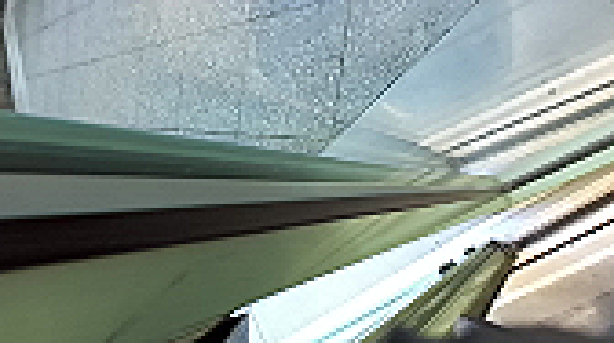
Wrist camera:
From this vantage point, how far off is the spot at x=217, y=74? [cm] Around 132 cm.
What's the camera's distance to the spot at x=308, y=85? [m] Maybe 1.11 m.
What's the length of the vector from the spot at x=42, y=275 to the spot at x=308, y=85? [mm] Around 1068 mm.
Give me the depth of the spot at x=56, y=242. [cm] The camera is 10 cm from the spot at x=56, y=242.
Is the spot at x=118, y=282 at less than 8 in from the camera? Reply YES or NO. YES
